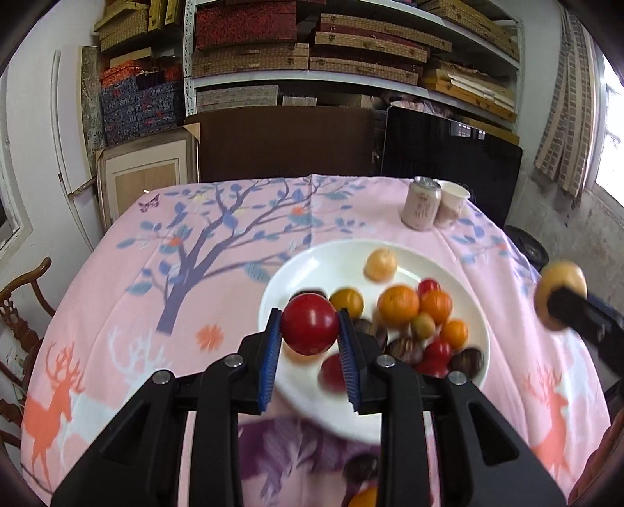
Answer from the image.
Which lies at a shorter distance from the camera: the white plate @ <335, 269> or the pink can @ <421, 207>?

white plate

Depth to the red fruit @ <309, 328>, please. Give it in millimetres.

107

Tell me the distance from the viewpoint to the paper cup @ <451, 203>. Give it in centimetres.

39.2

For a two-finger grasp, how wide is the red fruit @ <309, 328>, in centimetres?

2.9

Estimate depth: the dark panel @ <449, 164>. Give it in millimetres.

996

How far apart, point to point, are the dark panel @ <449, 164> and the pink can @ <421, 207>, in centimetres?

87.4

